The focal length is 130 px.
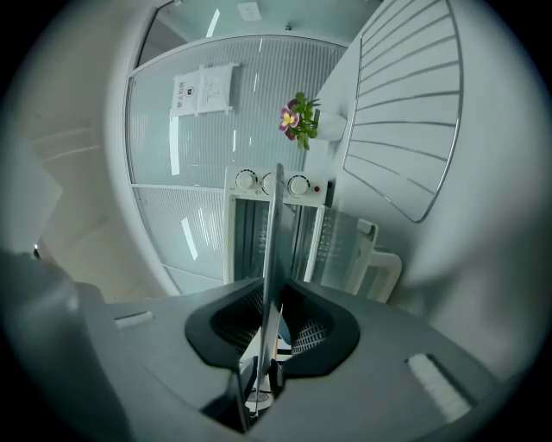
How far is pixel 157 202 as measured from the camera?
36.96 inches

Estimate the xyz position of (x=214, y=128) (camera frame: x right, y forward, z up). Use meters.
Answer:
(-0.395, 0.679, 0.555)

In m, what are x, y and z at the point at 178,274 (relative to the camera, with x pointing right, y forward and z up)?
(-1.321, 1.420, -0.784)

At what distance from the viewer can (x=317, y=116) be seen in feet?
0.791

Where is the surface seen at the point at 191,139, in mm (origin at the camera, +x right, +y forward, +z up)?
(-581, 707, 520)

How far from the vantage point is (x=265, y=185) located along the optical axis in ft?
0.922

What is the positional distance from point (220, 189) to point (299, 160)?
1.858 ft

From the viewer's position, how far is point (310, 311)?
71 mm

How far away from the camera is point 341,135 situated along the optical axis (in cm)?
25.4

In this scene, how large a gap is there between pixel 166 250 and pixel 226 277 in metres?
1.455

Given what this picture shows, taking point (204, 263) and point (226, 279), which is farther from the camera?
point (204, 263)

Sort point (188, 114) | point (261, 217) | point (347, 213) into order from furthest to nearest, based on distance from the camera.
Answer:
point (188, 114), point (261, 217), point (347, 213)

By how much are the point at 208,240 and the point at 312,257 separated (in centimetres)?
105.2

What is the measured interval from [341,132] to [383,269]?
28.3 cm

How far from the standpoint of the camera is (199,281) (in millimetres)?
1426

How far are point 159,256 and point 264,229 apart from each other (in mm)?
1695

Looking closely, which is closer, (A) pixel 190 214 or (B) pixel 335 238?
(B) pixel 335 238

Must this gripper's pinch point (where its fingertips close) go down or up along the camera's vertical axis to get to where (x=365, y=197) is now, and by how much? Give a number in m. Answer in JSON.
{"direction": "up", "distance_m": 0.083}

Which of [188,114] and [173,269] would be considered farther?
[173,269]

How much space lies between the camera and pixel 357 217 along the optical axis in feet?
0.648

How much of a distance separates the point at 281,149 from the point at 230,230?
24.33 inches

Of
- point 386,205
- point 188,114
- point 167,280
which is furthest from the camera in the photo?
point 167,280

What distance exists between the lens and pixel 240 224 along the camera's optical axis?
359 mm

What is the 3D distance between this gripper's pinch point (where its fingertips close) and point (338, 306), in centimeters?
6.2

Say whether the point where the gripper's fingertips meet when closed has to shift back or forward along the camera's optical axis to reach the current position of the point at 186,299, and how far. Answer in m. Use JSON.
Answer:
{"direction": "back", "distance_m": 0.049}

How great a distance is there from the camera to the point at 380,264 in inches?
3.91

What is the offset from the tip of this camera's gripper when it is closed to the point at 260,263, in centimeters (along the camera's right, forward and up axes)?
(-7.1, 46.0, -16.0)
